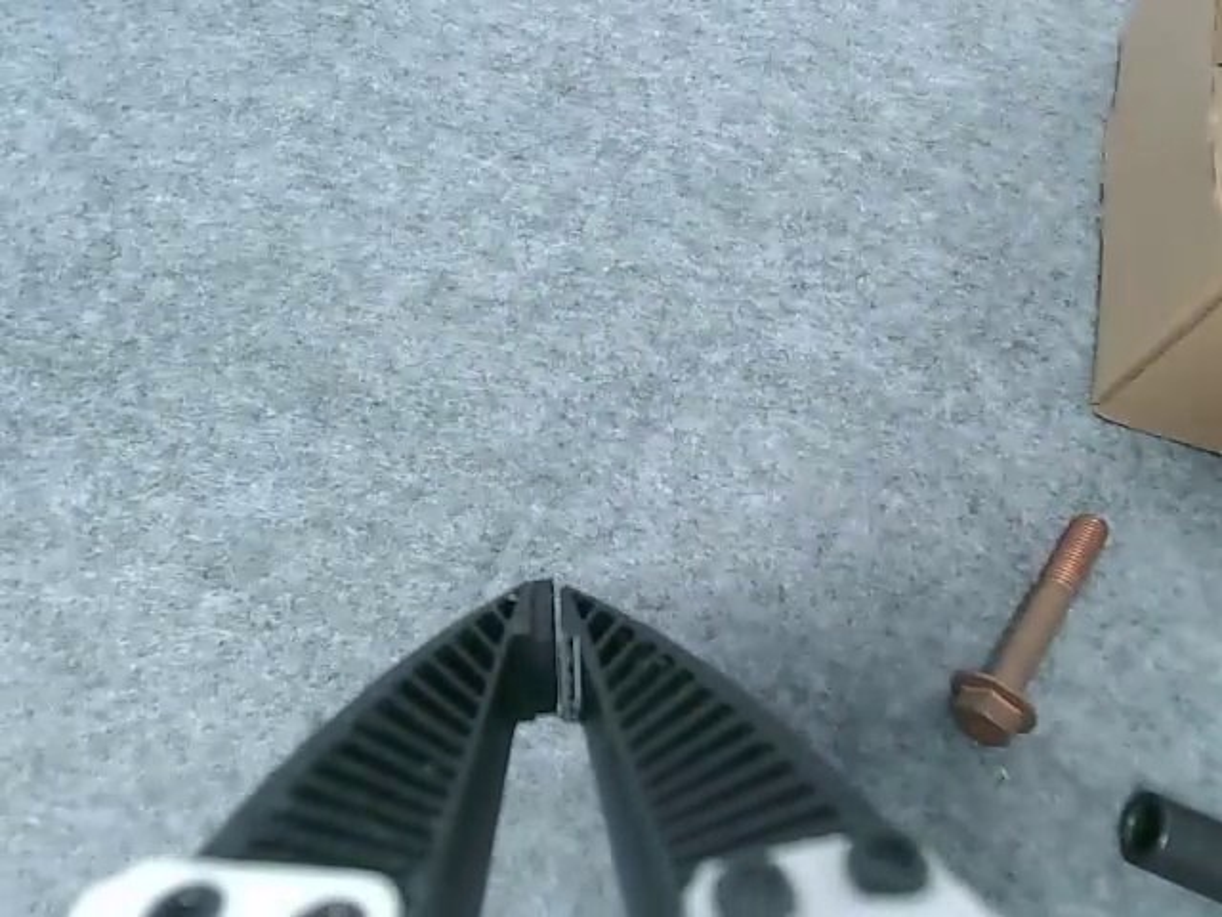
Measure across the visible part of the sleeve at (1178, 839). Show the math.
Actual span ~ 1.8 cm
Edges: (1161, 878), (1193, 808)
Span in the image = sqrt((1193 - 1161)**2 + (878 - 808)**2) = 77 px
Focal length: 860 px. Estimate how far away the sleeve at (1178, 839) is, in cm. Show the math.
Depth = focal length * actual span / span in the image = 860 * 1.8 / 77 = 20.1 cm
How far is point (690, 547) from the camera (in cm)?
23.6
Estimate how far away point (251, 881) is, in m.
0.073
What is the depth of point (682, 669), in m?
0.108
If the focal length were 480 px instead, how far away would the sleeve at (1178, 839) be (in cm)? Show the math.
Depth = focal length * actual span / span in the image = 480 * 1.8 / 77 = 11.2 cm
